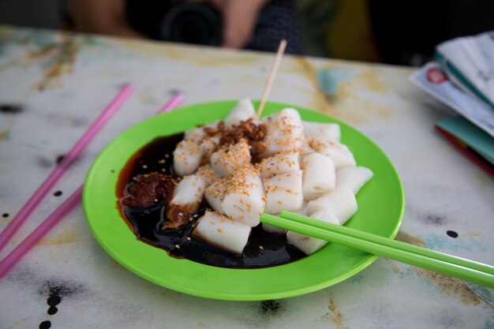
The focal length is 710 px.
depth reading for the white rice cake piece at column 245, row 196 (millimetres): 457
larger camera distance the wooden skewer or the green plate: wooden skewer
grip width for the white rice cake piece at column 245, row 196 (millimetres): 26
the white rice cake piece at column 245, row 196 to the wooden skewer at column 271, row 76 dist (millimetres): 160
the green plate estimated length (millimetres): 205
